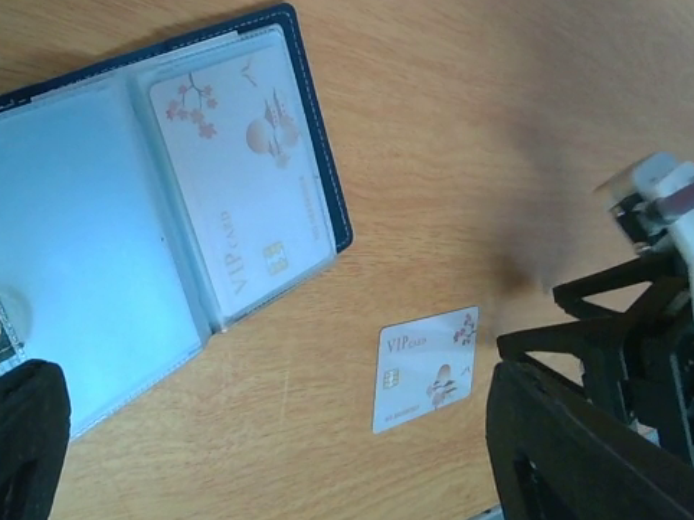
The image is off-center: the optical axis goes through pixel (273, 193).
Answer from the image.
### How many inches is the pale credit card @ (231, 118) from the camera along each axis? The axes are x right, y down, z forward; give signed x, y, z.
(-0.6, -1.0, 7.7)

